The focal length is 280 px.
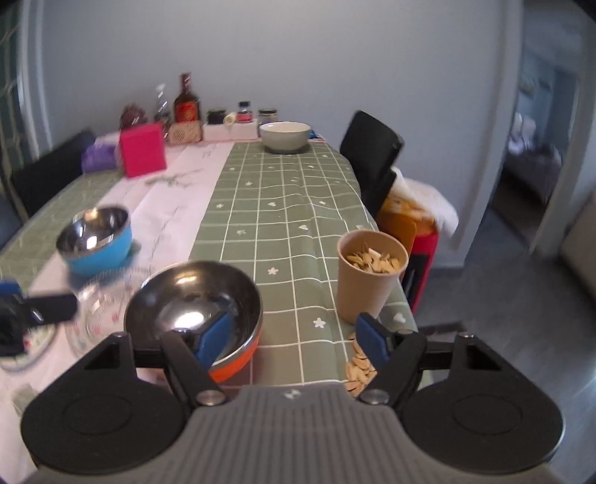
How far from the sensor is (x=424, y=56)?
78.9cm

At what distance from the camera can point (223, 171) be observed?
2.160 feet

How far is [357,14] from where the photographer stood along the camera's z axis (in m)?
0.705

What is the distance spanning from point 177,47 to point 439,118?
3.462 feet

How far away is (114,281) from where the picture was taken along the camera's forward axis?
33.9cm

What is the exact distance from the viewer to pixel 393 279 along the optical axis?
256 mm

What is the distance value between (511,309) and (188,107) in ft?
6.228

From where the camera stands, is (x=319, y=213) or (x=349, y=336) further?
(x=319, y=213)

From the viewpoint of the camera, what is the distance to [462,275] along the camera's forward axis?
148.0 centimetres

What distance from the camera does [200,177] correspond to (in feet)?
2.073

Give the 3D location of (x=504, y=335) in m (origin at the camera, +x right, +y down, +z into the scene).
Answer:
(1.110, 0.452, 1.110)

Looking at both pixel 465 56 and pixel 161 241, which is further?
pixel 465 56

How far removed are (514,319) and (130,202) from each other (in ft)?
5.936

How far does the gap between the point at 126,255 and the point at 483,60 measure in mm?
1384

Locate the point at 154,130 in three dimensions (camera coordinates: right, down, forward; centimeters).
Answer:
(-36.1, -30.8, 60.7)

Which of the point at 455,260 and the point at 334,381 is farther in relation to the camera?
the point at 455,260

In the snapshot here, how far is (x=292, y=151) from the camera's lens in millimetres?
780

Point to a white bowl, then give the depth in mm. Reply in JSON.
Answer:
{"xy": [285, 136], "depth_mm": 713}
